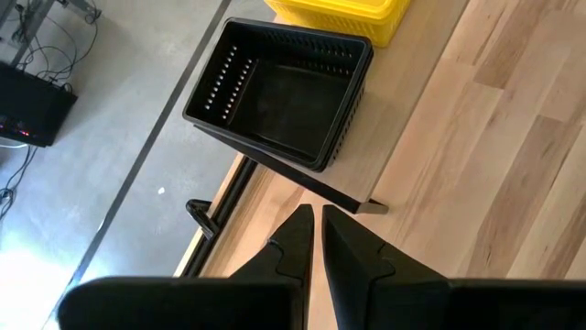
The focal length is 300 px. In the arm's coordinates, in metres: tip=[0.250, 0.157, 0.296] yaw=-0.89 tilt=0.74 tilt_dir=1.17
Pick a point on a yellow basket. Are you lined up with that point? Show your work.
Yellow basket: pixel (363, 17)
Where the gripper would land if lowered vertically: (400, 244)
Offset right in the image ~ 0.006 m (measured parallel to the ground, though from here the point appears left of the landing spot)
Offset up in the image ~ 0.188 m
Image right, in the arm's axes = (cos(yaw), sin(yaw)) = (cos(-0.89), sin(-0.89)) = (0.629, -0.777)
Image up, in the arm's axes = (-sin(yaw), cos(yaw)) = (0.777, 0.629)
Move = offset right * image right + offset up * image up = 0.006 * (0.629, -0.777) + 0.188 * (0.777, 0.629) = (0.150, 0.114) m
Goal = tip + move = (0.250, 0.157) + (0.150, 0.114) = (0.400, 0.271) m
Distance to move = sqrt(0.150**2 + 0.114**2) = 0.188 m
Lined up (within 0.02 m)? 0.188 >= 0.02, so no
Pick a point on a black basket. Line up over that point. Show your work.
Black basket: pixel (279, 90)
Where the gripper would land if lowered vertically: (400, 244)
Offset right in the image ~ -0.100 m
Offset up in the image ~ 0.169 m
Image right, in the arm's axes = (cos(yaw), sin(yaw)) = (cos(-0.89), sin(-0.89)) = (0.629, -0.777)
Image up, in the arm's axes = (-sin(yaw), cos(yaw)) = (0.777, 0.629)
Move = offset right * image right + offset up * image up = -0.100 * (0.629, -0.777) + 0.169 * (0.777, 0.629) = (0.068, 0.184) m
Goal = tip + move = (0.250, 0.157) + (0.068, 0.184) = (0.318, 0.341) m
Distance to move = sqrt(0.068**2 + 0.184**2) = 0.196 m
Already lined up (within 0.02 m)? 0.196 >= 0.02, so no
